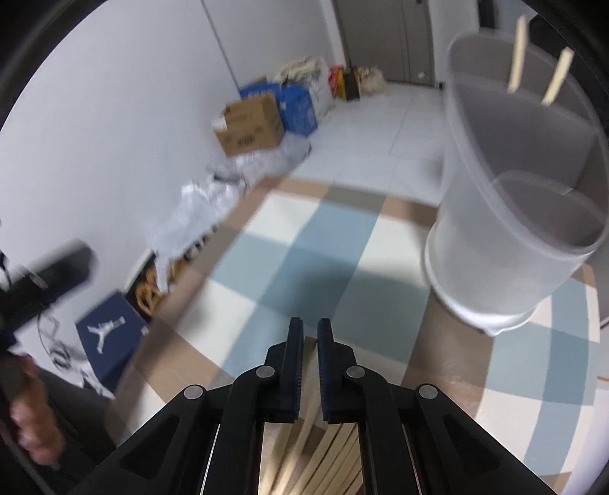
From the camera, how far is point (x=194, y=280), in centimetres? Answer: 21.5 cm.
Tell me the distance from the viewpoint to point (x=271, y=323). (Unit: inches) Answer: 6.9 in.
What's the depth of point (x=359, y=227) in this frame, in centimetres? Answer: 21.1 cm.
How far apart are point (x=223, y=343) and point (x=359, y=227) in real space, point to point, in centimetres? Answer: 15.6 cm.
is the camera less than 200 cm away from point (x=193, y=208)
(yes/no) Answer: Yes.
